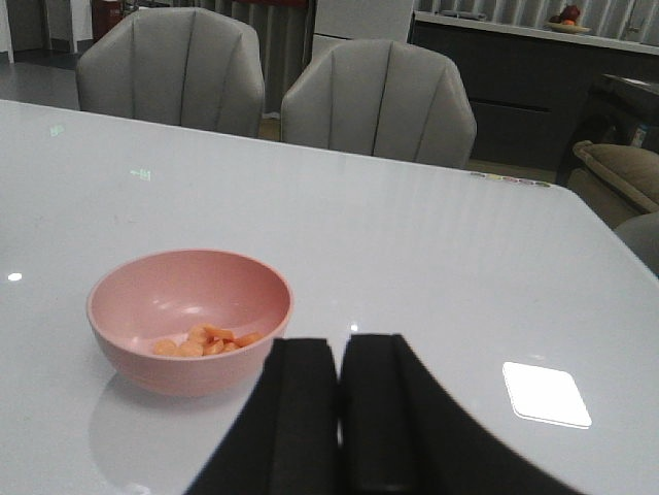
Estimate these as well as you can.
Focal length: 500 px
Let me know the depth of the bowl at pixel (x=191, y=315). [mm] 405 millimeters
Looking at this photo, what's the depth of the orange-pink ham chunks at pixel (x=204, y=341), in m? 0.380 meters
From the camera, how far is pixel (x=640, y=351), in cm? 45.8 centimeters
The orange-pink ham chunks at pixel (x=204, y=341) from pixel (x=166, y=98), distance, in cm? 108.8 centimeters
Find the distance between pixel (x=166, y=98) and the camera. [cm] 131.8 centimeters
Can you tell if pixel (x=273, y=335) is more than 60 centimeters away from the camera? Nope
